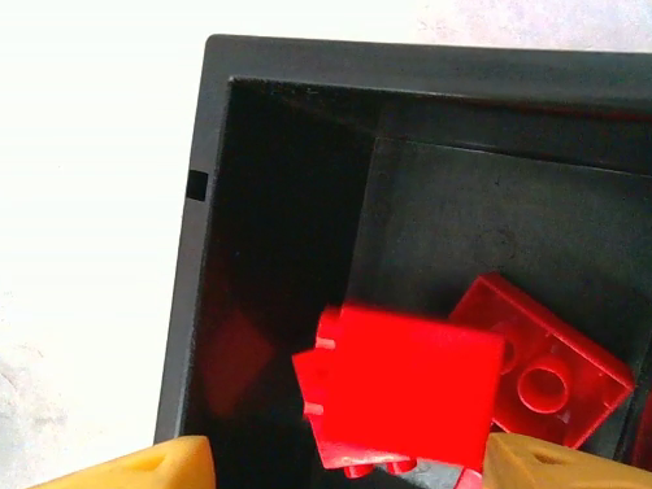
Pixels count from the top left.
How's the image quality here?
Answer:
Overexposed at left, some motion blur
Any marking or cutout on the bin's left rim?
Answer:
Yes, there's a small dark square on the left rim.
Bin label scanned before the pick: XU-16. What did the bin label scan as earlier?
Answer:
The bin label scanned as XU-16.
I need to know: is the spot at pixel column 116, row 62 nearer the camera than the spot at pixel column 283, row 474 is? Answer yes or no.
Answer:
no
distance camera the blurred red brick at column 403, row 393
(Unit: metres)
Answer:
0.110 meters
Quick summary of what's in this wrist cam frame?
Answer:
Yellow-orange gripper fingertips at the bottom edge, over a black plastic bin with several red toy bricks in it, on a pale surface.
